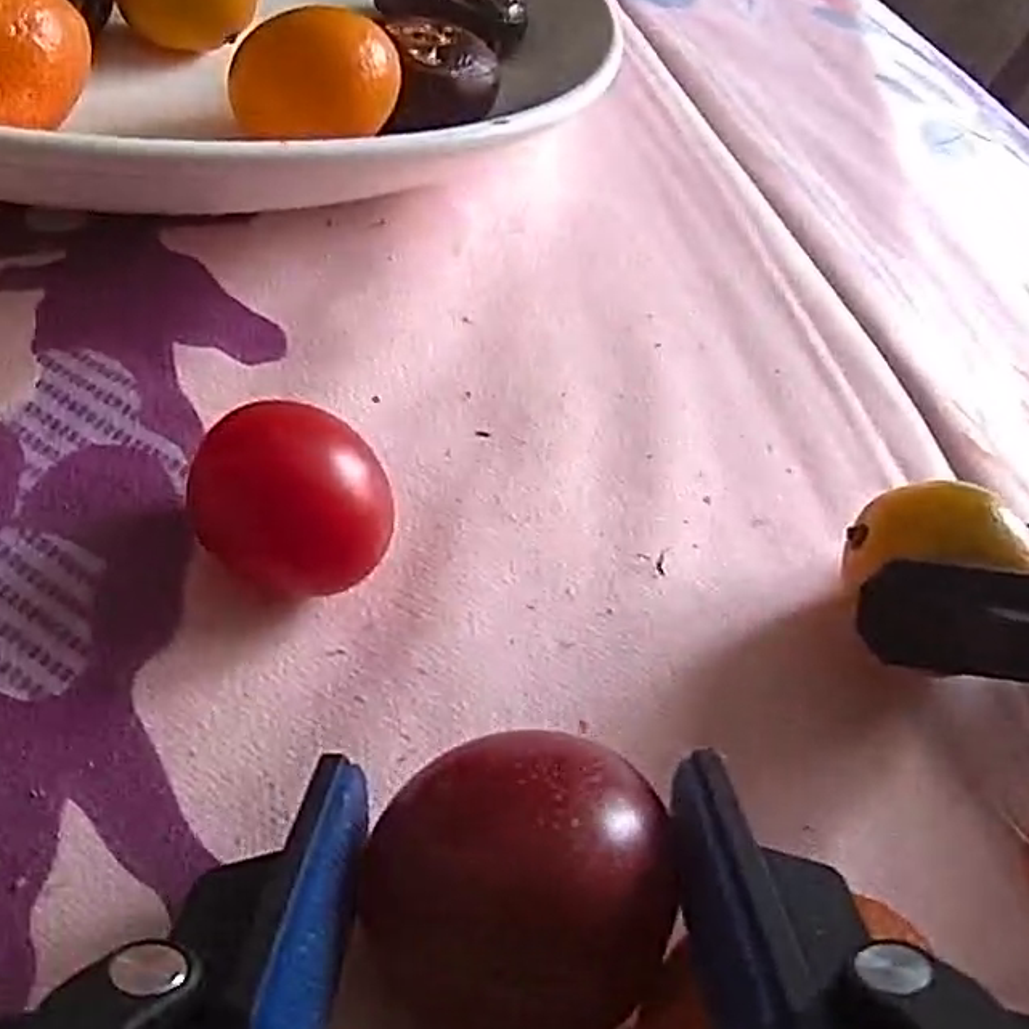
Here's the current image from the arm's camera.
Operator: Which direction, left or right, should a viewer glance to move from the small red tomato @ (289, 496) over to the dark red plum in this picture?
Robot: right
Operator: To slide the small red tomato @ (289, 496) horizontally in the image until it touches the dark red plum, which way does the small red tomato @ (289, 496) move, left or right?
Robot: right
